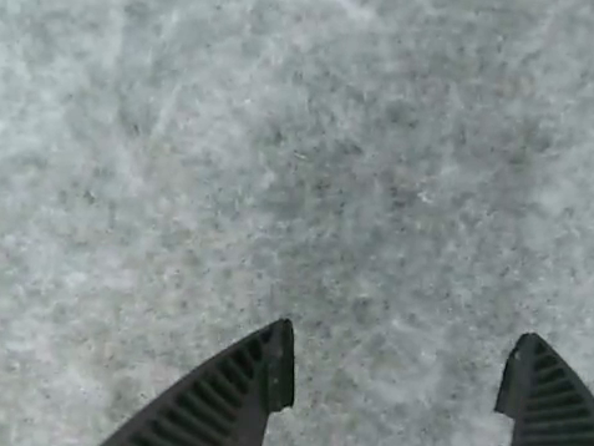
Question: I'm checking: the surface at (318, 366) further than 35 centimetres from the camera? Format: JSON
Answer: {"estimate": false}

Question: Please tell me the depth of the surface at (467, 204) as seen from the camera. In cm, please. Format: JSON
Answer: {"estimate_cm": 13.8}

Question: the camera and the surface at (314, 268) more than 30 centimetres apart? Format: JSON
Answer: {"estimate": false}

